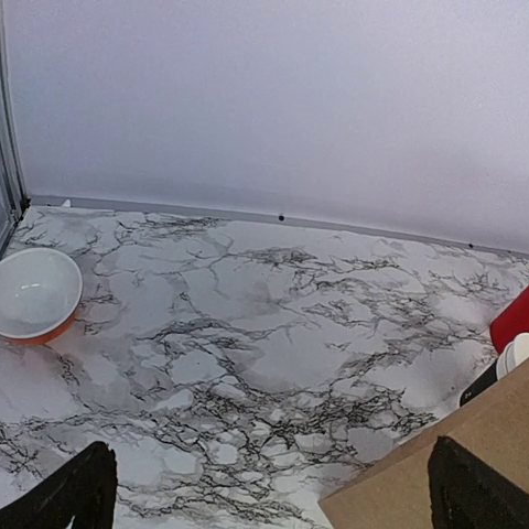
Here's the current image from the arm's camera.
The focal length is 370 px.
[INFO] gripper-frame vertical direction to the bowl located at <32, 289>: down
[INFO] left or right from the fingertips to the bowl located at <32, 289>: left
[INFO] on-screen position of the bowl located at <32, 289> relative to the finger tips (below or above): above
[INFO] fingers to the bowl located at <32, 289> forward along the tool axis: 0.26 m
